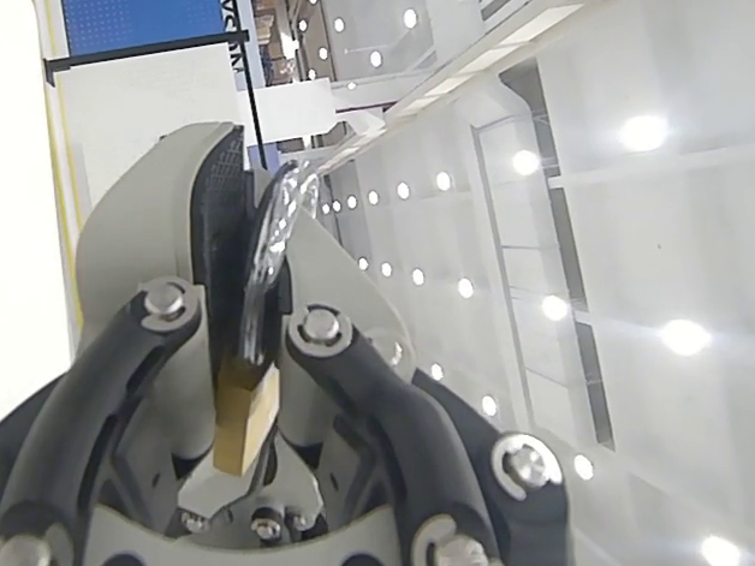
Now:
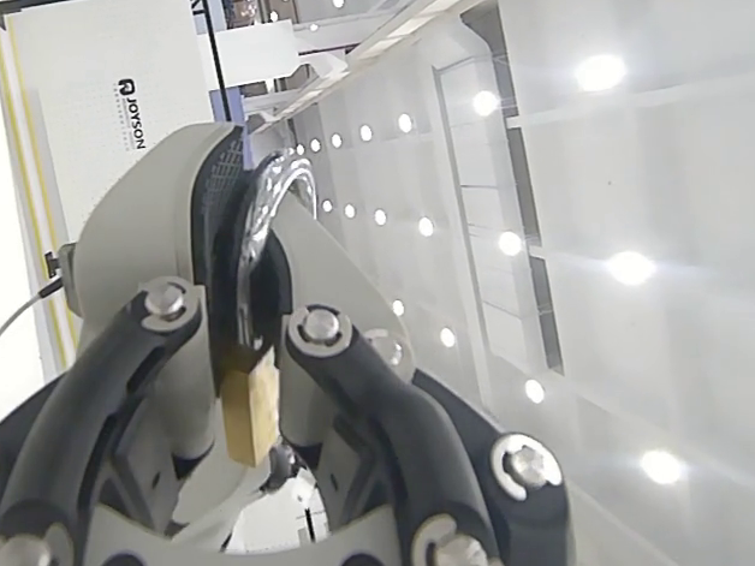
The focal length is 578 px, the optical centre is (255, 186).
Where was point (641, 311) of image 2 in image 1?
[696, 383]
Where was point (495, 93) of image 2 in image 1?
[536, 152]
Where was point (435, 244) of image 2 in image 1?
[476, 306]
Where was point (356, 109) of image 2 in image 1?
[393, 167]
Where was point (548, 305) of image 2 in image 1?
[596, 375]
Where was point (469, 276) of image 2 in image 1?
[511, 341]
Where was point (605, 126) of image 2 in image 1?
[651, 188]
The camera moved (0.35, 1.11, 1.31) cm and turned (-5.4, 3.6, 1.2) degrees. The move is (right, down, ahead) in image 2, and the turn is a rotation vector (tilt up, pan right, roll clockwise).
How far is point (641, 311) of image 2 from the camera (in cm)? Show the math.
Same point in image 1: (696, 383)
Lens distortion: too large to triangulate
Depth by eye ≈ 456.1 cm
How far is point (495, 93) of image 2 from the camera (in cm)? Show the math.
Same point in image 1: (536, 152)
Lens distortion: small
With the camera's turn undone = (536, 152) rotated by (5.4, -3.6, -1.2) degrees = (494, 93)
Parallax in x = 494 - 495 = -1 px, too small to triangulate
Depth by eye ≈ 570.1 cm
